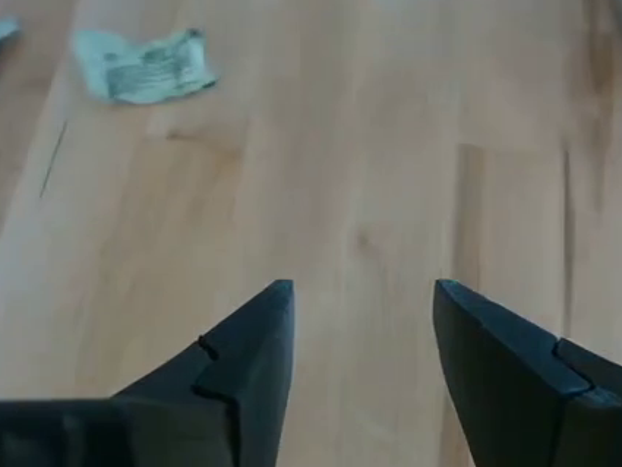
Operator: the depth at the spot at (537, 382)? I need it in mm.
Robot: 62mm
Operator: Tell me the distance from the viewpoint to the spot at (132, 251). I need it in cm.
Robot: 18.6cm
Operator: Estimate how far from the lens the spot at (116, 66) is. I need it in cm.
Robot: 20.1cm
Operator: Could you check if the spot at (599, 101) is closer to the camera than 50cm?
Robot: yes
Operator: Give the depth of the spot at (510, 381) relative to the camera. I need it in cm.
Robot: 7.0cm
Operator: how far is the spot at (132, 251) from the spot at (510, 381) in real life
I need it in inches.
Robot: 6.0in
